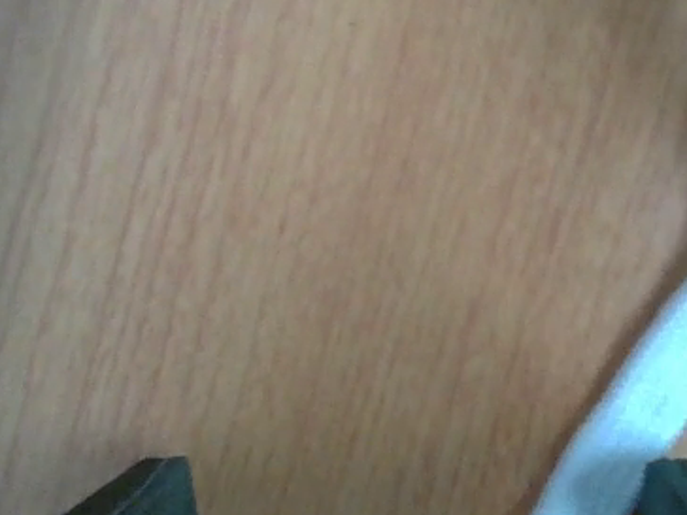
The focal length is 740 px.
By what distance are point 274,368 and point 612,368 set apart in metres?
0.04

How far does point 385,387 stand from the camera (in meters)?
0.10

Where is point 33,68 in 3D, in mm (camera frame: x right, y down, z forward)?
(-39, -24, 97)

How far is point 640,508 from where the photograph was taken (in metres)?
0.09

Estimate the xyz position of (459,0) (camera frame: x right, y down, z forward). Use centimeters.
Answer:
(1.4, -3.1, 8.8)

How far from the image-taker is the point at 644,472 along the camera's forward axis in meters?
0.09

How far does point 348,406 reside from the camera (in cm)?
9.7

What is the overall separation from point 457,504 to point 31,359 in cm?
5.9

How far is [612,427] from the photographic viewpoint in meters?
0.09

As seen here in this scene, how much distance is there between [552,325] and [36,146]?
70 mm

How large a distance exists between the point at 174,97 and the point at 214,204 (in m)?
0.01

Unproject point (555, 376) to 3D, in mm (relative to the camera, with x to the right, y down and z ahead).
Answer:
(27, 15, 92)

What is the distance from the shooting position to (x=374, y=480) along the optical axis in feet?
0.32

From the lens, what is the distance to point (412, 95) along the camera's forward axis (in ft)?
0.30

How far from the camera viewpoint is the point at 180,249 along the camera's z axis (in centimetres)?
9.7

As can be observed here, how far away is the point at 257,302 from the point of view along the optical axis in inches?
3.80

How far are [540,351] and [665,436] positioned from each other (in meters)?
0.02

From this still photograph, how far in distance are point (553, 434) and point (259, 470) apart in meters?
0.04
